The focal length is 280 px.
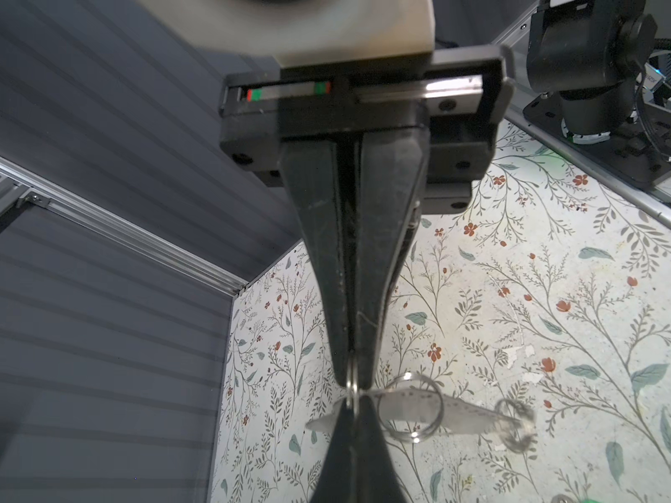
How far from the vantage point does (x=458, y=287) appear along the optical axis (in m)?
0.35

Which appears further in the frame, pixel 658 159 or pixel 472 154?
pixel 658 159

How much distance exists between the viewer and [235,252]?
0.77 metres

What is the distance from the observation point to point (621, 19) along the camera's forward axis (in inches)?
8.47

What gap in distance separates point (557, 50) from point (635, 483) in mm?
335

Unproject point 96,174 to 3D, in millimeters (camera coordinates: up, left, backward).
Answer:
(143, 468, -594)

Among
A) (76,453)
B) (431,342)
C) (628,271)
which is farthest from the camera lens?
(76,453)

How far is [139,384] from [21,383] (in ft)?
0.49

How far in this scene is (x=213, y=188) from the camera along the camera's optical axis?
0.65m

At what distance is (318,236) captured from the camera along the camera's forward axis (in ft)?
0.31

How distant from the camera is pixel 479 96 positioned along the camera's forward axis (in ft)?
0.28

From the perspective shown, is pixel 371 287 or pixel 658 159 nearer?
pixel 371 287

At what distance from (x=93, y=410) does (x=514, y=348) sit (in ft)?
2.04

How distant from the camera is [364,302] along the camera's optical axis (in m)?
0.09

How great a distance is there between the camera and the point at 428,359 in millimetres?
337

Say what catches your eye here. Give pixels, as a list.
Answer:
- thin metal ring (351,386)
- keyring (466,411)

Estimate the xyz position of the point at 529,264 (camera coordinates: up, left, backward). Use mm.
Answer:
(-14, -220, -305)

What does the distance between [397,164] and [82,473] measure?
1.999 feet
